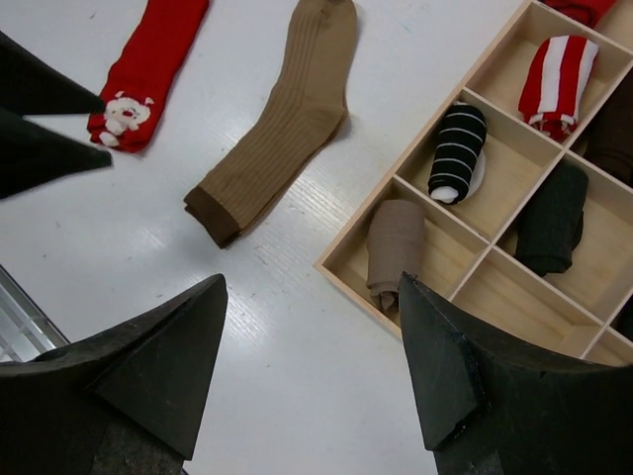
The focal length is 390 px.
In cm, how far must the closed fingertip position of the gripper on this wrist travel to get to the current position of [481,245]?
25.1

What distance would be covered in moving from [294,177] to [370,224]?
10.8 cm

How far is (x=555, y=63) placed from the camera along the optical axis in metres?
0.359

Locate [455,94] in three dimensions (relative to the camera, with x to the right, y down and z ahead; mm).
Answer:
(124, -133, 366)

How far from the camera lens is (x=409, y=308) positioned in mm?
131

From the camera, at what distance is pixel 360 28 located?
0.447m

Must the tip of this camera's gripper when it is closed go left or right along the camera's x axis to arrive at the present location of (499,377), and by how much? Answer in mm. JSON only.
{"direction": "right", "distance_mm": 34}

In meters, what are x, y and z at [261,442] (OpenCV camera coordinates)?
(-0.063, 0.209, 0.390)

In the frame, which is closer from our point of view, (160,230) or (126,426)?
(126,426)

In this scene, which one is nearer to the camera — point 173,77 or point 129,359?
point 129,359

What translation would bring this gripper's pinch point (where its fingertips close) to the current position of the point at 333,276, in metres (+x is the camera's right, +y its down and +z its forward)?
(0.014, 0.019, 0.207)

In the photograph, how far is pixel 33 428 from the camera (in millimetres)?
57

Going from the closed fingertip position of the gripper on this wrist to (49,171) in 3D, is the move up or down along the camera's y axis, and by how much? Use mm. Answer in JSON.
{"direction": "up", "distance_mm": 59}

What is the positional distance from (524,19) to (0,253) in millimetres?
650

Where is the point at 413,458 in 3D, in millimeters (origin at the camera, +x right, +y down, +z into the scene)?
(85, 211, 366)

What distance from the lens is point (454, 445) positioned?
0.086 m

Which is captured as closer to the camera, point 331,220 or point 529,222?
point 529,222

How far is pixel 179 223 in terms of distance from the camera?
443mm

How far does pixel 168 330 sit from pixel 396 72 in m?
0.410

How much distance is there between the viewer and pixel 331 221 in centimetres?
41.6

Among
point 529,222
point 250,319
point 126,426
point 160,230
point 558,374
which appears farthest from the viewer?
point 160,230

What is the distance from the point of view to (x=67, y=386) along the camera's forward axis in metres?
0.060

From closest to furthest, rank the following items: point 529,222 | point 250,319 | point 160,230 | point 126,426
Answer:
1. point 126,426
2. point 529,222
3. point 250,319
4. point 160,230

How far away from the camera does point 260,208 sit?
1.379 feet

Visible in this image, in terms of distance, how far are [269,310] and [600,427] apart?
1.252 feet

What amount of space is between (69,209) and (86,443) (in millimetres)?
489

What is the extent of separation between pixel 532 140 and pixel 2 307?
0.610m
